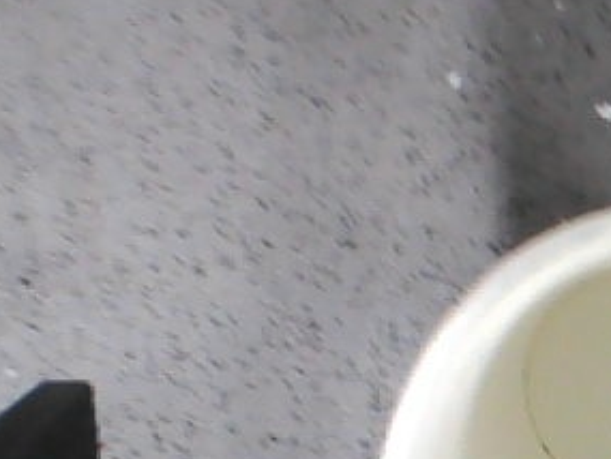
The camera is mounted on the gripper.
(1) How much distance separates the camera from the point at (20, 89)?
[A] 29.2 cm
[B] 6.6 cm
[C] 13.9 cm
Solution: A
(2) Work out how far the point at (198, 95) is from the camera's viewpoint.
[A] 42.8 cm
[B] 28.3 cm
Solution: B
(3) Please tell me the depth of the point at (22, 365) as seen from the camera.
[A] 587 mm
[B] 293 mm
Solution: B
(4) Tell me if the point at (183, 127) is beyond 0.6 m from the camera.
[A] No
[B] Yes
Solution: A
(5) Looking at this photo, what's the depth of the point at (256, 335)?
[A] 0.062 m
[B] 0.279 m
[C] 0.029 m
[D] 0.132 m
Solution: B
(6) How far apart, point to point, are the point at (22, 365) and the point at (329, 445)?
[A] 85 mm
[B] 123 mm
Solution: A
